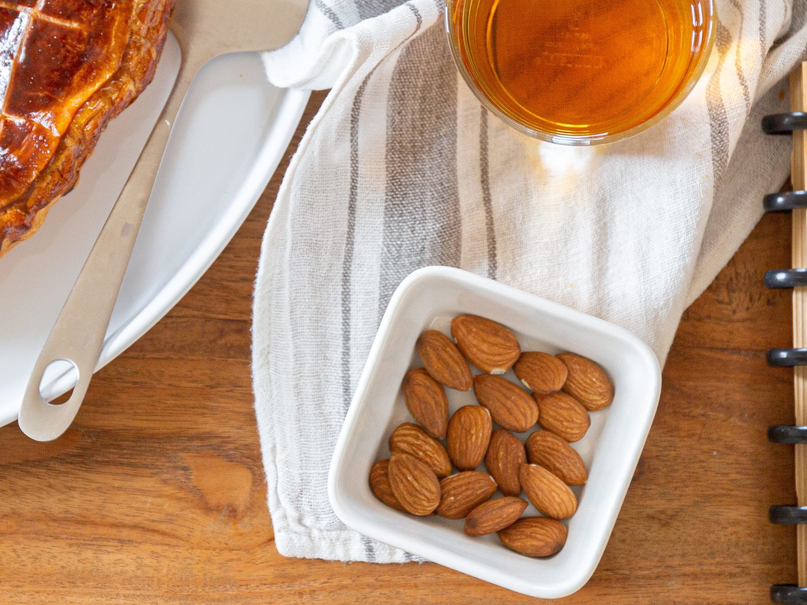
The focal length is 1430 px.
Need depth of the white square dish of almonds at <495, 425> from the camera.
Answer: about 0.440 m
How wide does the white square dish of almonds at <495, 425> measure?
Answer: about 0.086 m
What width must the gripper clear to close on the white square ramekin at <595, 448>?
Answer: about 0.085 m
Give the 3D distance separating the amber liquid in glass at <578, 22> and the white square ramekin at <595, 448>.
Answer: about 0.130 m
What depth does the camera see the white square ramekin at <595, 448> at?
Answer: about 0.437 m
